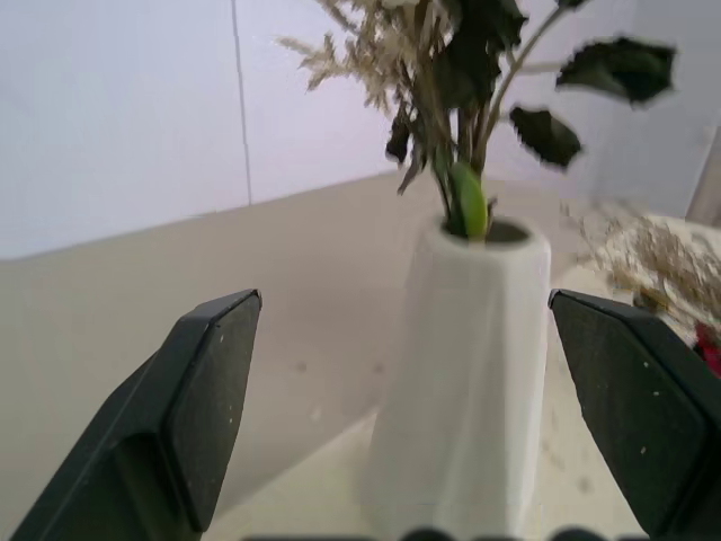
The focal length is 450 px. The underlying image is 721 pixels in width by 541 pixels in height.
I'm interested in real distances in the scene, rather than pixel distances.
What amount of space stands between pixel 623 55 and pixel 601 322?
6.9 cm

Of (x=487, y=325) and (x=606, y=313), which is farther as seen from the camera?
(x=487, y=325)

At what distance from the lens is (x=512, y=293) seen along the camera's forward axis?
0.14 meters

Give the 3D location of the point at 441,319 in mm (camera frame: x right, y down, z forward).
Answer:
(27, 15, 149)

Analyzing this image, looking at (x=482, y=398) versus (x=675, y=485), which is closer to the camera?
(x=675, y=485)

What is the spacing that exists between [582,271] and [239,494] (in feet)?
1.23

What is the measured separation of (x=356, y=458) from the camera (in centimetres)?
23.6

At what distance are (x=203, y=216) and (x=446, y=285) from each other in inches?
18.67

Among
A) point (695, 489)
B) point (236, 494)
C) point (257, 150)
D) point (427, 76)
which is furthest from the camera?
point (257, 150)

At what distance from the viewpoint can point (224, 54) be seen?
0.50m

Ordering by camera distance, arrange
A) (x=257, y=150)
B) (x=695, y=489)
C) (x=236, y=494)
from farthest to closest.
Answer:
1. (x=257, y=150)
2. (x=236, y=494)
3. (x=695, y=489)

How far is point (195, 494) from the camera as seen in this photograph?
0.219ft

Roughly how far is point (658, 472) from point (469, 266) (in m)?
0.08

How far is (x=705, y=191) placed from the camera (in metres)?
1.20

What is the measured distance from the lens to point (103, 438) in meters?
0.06

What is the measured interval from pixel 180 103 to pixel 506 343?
47.0cm

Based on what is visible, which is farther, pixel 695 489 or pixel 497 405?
pixel 497 405

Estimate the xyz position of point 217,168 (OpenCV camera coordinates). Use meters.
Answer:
(-0.173, -0.127, 0.541)

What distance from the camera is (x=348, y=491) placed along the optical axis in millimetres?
218

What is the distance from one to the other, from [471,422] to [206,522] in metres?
0.10

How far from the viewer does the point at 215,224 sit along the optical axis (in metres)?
0.54

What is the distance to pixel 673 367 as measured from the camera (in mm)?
67

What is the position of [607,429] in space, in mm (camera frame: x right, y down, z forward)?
(46, 29, 82)
